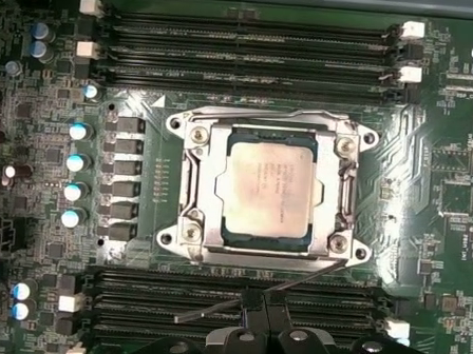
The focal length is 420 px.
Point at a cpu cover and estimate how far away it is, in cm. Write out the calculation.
Pixel: (200, 196)
Opposite edges: (181, 181), (354, 194)
Size in the image = √((354 - 181)² + (194 - 181)²) = 173 px
True size ≈ 8.2 cm
Depth = focal length · true size / size in the image = 420 · 8.2 / 173 = 19.9 cm
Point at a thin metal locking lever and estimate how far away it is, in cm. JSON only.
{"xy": [210, 310], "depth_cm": 19.7}
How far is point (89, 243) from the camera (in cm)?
20.2
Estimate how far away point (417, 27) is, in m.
0.186
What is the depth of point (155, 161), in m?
0.203
